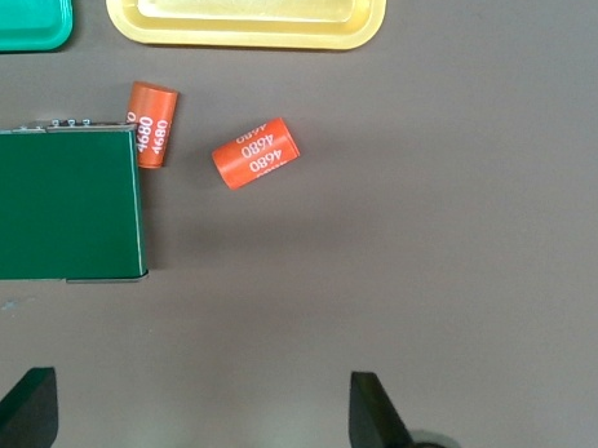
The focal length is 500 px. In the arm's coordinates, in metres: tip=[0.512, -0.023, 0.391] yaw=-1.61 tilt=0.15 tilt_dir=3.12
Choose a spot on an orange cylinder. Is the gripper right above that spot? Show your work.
Orange cylinder: at (256, 154)
Going straight down, the gripper lands at: (225, 168)
Gap right in the image ≈ 0.031 m
Gap up in the image ≈ 0.014 m
Image right, in the arm's axes = (cos(yaw), sin(yaw)) = (cos(-1.61), sin(-1.61)) = (-0.039, -0.999)
Image up, in the arm's axes = (-sin(yaw), cos(yaw)) = (0.999, -0.039)
Move = gap right · image right + gap up · image up = 0.031 · (-0.039, -0.999) + 0.014 · (0.999, -0.039) = (0.013, -0.032) m
Target = tip + move = (0.512, -0.023) + (0.013, -0.032) = (0.525, -0.055) m
Length of the move = √(0.013² + (-0.032)²) = 0.035 m
Lined up (within 0.02 m)? 0.035 ≥ 0.02, so no
